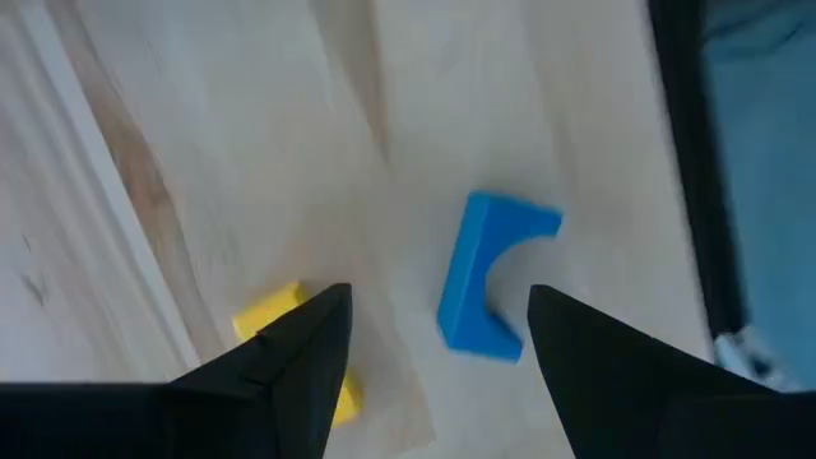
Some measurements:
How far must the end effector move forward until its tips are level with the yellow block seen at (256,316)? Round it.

5 centimeters

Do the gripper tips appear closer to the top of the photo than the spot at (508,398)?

yes

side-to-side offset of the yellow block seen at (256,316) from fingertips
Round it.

7 centimeters to the left

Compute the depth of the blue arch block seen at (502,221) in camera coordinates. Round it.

16 centimeters

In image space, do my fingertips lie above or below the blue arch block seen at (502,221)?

below

